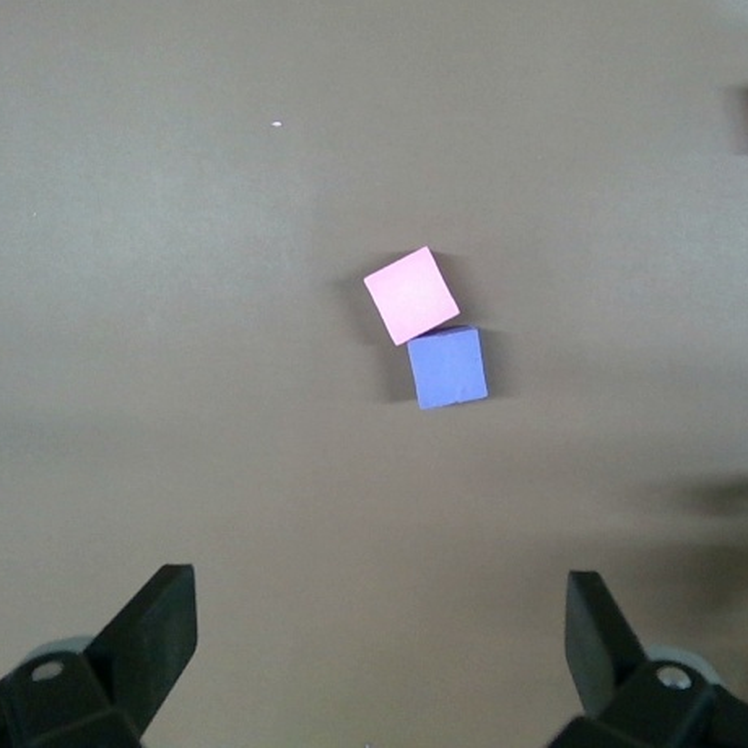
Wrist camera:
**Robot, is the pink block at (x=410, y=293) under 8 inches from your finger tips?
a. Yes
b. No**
b

